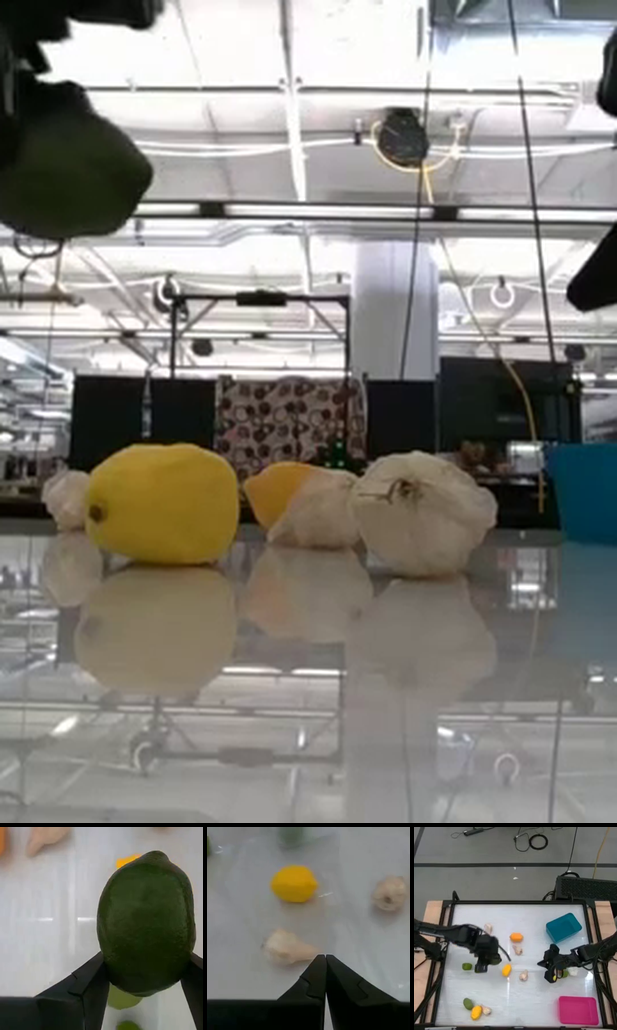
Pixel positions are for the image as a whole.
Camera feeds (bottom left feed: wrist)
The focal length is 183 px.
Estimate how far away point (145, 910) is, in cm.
8.3
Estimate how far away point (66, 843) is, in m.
0.251
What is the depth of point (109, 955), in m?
0.090
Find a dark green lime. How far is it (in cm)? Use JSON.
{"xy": [146, 923], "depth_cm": 8.4}
